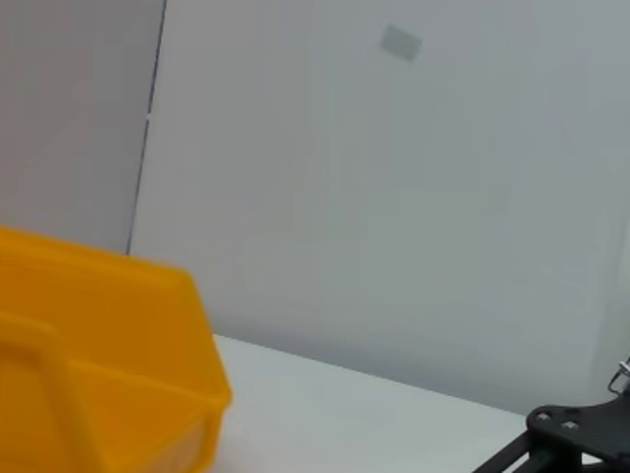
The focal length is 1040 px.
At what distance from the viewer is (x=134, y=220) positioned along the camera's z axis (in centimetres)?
89.9

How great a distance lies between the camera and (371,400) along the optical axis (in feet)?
2.521

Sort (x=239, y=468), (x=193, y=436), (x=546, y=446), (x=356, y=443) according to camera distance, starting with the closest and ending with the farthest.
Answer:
(x=546, y=446) → (x=193, y=436) → (x=239, y=468) → (x=356, y=443)

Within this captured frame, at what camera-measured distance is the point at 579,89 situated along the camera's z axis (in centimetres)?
79.8

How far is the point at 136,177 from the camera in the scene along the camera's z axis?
887 mm

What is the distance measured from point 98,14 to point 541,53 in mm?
333

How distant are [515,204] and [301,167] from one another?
0.581 feet

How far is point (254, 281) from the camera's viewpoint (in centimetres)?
87.9

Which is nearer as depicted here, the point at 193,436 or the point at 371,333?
the point at 193,436

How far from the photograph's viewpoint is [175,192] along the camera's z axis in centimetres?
88.8

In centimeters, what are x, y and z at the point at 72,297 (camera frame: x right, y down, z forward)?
(-12.5, 3.2, 54.8)

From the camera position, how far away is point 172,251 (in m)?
0.894

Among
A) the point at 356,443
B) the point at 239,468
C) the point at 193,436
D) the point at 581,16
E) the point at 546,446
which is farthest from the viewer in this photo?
the point at 581,16

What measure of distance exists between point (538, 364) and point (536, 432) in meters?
0.465

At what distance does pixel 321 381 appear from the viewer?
0.793 m

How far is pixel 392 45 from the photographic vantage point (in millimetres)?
829

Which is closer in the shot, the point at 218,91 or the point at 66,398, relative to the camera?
the point at 66,398

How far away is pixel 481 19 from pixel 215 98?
8.91 inches

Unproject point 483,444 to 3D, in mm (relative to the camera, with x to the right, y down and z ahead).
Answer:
(116, 144, 719)

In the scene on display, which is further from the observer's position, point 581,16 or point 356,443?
point 581,16

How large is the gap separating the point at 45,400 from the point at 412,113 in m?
0.482

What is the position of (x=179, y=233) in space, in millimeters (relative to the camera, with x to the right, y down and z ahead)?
(-115, -2, 891)
